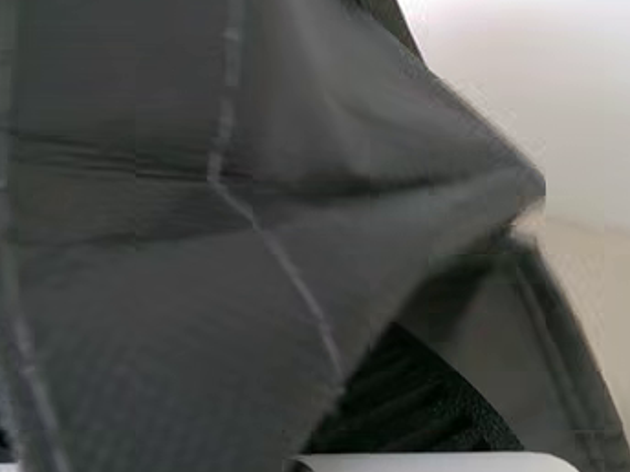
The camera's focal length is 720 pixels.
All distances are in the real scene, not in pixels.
The vector from point (539,154) to point (447,6) has a length of 107 mm.
Of point (594,202) and point (486,30), the one nearer the lens is point (486,30).
The straight-line distance between point (563,242) and point (572,46) is 138 mm.
Checking point (572,46) against point (561,227), the farther from the camera turns out to be point (561,227).
The distance from the camera to point (447,6) is 372 mm.
From the viewpoint of this photo, point (539,154) is 425 mm away.
